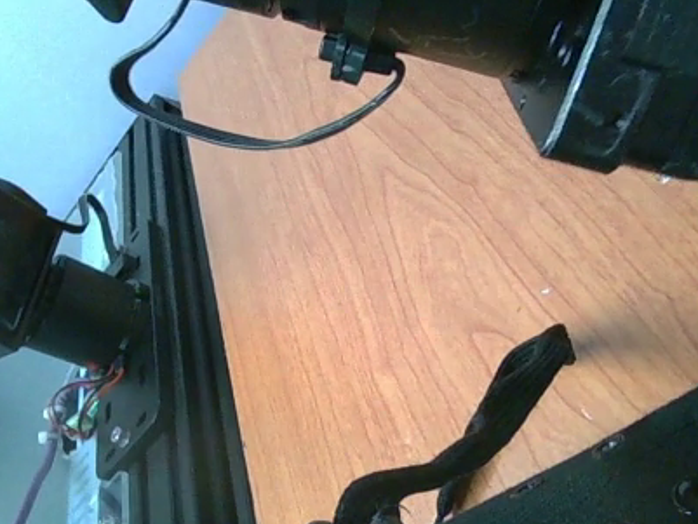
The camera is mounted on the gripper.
Q1. In three-dimensional space, how far apart are the spot at column 167, row 293 and the spot at column 552, row 26 (centimetres)?
A1. 35.7

Q2. ok so the spot at column 552, row 26 and the spot at column 479, row 91, which one is further away from the camera in this shot
A2. spot at column 479, row 91

Q3. Any idea how far the spot at column 639, row 349 is from the spot at column 601, row 453 (centimetres)?
A3. 6.2

Q4. is the spot at column 167, row 293 nearer to camera compared to the spot at column 639, row 349
A4. nope

Q5. How far away does the spot at column 181, row 352 sit from the point where this was shot (centimetres)?
A5. 39.5

Q6. please estimate depth for the spot at column 601, row 453
I need it in centimetres.
A6. 13.9

Q7. Let me know the depth of the spot at column 192, row 63. I need it in centimetres.
A7. 61.1

Q8. Between the spot at column 181, row 352 and the spot at column 479, row 91, how far is it (centimetres)?
A8. 22.1

